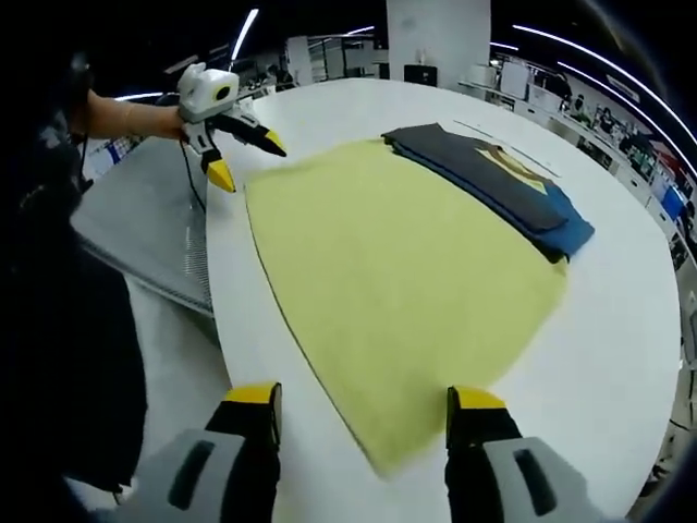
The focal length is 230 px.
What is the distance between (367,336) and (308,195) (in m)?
0.179

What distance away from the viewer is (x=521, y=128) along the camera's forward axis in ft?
1.510

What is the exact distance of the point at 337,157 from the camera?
303 mm

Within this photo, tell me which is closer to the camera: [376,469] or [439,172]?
[376,469]

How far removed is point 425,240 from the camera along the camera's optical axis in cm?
19.3

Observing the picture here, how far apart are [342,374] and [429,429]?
2.55 inches

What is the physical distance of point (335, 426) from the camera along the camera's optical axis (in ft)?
0.387

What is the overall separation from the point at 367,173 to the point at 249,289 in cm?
19.4

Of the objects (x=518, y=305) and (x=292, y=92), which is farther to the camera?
(x=292, y=92)

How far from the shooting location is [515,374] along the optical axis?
12.1 cm

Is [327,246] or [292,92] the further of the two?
[292,92]

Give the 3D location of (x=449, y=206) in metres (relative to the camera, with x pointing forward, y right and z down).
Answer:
(0.217, 0.093, -0.076)

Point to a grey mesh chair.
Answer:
[147,223]

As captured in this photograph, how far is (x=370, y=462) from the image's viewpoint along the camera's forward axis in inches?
4.05

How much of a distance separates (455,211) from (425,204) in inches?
1.28

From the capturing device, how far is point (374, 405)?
12.3 cm

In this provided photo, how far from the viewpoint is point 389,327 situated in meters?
0.151

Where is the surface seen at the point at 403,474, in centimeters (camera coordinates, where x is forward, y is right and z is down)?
(9.6, 2.5, 11.3)
